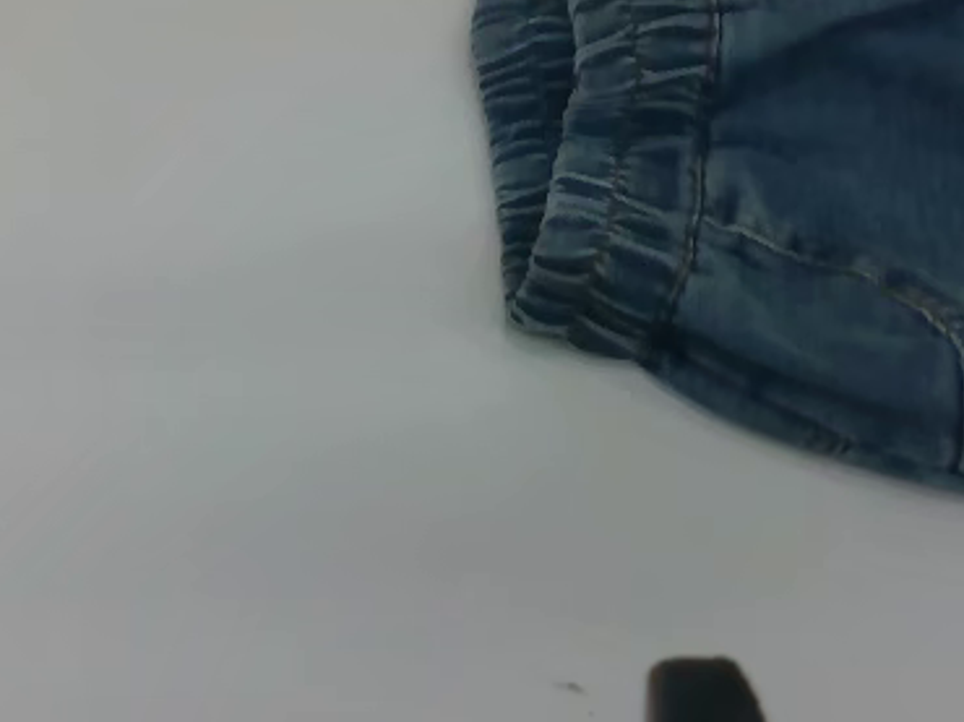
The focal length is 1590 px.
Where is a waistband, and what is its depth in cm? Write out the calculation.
Position in the image: (595, 32)
Edges: (478, 62), (718, 57)
Span in pixels = sqrt((718 - 478)**2 + (62 - 57)**2) = 240 px
Physical span ~ 6.7 cm
Depth = focal length * physical span / span in pixels = 1590 * 6.7 / 240 = 44.4 cm
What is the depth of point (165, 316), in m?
0.430
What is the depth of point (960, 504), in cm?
41.2
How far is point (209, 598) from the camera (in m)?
0.398
